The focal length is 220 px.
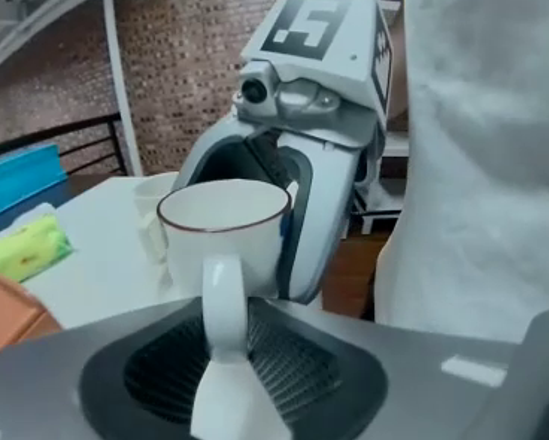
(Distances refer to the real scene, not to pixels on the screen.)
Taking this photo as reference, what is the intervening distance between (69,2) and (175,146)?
2312 millimetres

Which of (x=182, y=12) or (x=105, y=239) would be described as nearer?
(x=105, y=239)

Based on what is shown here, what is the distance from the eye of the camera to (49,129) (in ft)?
3.63

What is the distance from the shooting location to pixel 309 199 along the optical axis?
0.12 m

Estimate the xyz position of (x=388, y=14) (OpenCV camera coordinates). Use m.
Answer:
(0.739, -1.147, 0.967)

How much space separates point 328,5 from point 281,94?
62 millimetres

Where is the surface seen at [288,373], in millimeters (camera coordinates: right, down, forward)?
(8, 63, 87)

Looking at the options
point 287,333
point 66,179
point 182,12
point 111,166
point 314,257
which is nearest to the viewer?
point 287,333

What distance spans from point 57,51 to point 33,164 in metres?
2.73

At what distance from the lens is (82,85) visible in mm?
1710

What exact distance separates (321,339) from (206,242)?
64 mm

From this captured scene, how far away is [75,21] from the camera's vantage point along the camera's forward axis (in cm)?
130.2

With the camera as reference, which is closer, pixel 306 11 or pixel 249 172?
pixel 306 11

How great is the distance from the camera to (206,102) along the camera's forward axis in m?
1.83

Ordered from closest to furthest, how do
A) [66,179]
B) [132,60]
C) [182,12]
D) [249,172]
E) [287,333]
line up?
[287,333]
[249,172]
[66,179]
[182,12]
[132,60]

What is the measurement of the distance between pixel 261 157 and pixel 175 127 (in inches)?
86.98

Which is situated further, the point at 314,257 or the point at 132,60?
the point at 132,60

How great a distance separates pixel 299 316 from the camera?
9.6 centimetres

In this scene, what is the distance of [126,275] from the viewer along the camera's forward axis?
0.830ft

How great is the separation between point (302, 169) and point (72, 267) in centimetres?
34.8

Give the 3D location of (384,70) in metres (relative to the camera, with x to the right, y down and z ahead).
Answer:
(0.073, -0.089, 0.120)

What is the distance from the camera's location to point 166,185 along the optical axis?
284mm

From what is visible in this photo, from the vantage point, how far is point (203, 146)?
16.0 cm
